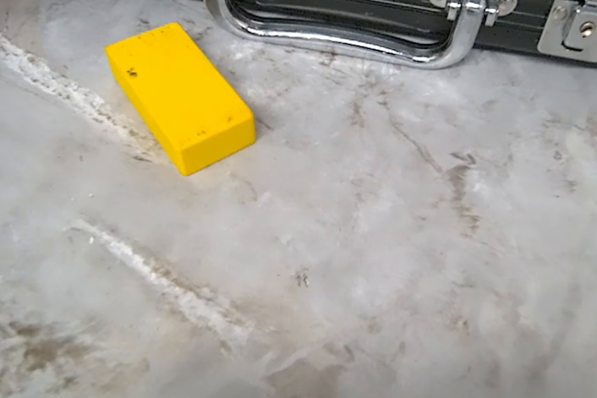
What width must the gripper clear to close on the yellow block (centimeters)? The true width of the yellow block is 3.1 centimetres.
